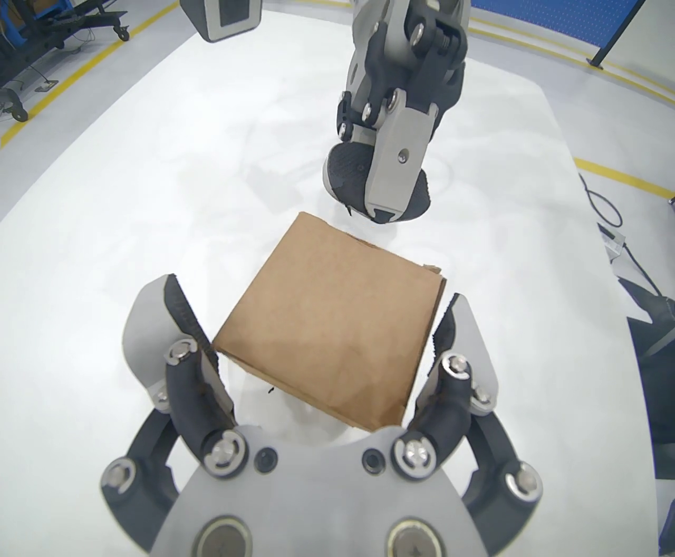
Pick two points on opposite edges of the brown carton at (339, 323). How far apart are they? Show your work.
True size: about 7.8 cm
Opposite edges: (249, 285), (421, 359)
Size in pixels = sqrt((421 - 249)^2 + (359 - 285)^2) = 187 px
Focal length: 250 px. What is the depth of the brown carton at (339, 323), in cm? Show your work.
Depth = focal length * true size / size in pixels = 250 * 7.8 / 187 = 10.4 cm
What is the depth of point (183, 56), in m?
0.342
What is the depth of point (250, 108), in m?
0.297
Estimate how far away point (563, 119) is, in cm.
147.1
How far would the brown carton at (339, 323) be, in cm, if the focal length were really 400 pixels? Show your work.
Depth = focal length * true size / size in pixels = 400 * 7.8 / 187 = 16.7 cm
